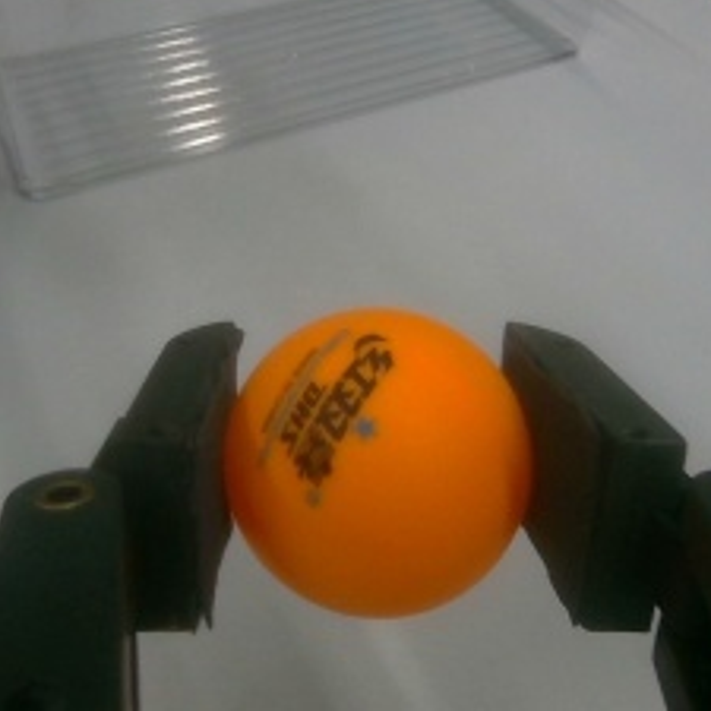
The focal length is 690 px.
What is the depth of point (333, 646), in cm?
15.3
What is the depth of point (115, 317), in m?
0.21
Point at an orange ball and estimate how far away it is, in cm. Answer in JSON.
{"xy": [377, 434], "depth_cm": 7.4}
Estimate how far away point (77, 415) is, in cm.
18.6
